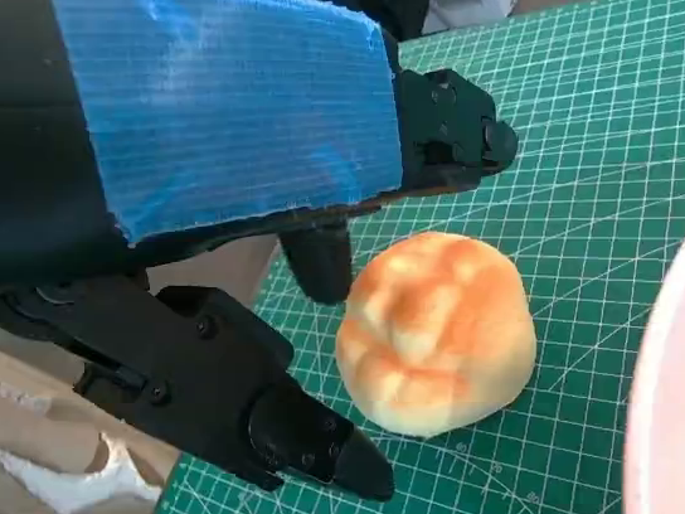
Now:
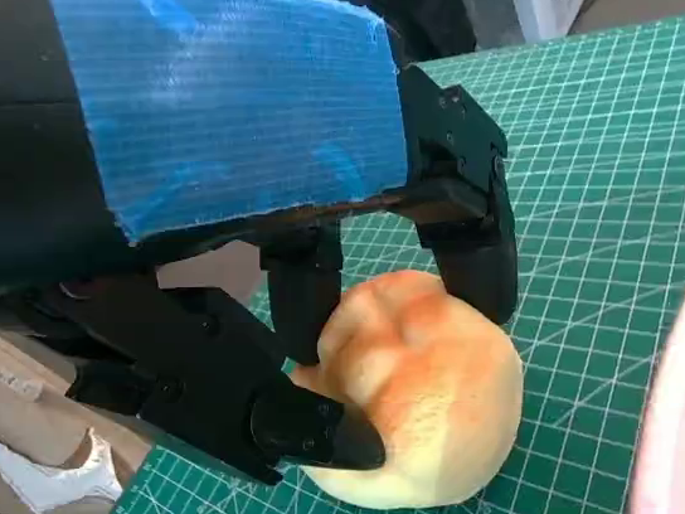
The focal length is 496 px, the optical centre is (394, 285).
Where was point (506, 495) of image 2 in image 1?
[514, 454]
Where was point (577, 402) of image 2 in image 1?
[567, 368]
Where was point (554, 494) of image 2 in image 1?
[554, 448]
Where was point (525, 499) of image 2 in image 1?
[530, 455]
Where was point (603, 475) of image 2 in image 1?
[594, 428]
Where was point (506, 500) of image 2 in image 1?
[514, 458]
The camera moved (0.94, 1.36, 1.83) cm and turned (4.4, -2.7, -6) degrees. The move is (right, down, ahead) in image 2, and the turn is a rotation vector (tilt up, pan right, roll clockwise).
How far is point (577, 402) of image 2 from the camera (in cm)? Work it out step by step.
In image 1: (567, 368)
Lens distortion: small
Corrected for the turn = (567, 368) rotated by (-4.4, 2.7, 6) degrees = (585, 429)
Disparity in y = 429 − 402 = 27 px
Pixels from centre = 429 − 285 = 144 px
Depth = (focal length × move down − pixels from centre × move ahead) ÷ disparity = (496 × 1.36 − 144 × 1.83) ÷ 27 = (674.56 − 263.52) ÷ 27 = 411.04 ÷ 27 = 15.2 cm
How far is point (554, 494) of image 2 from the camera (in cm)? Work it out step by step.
In image 1: (554, 448)
Lens distortion: small
Corrected for the turn = (554, 448) rotated by (-4.4, 2.7, 6) degrees = (565, 512)
Disparity in y = 512 − 494 = 18 px
Pixels from centre = 512 − 285 = 227 px
Depth = (focal length × move down − pixels from centre × move ahead) ÷ disparity = (496 × 1.36 − 227 × 1.83) ÷ 18 = (674.56 − 415.41) ÷ 18 = 259.15 ÷ 18 = 14.4 cm
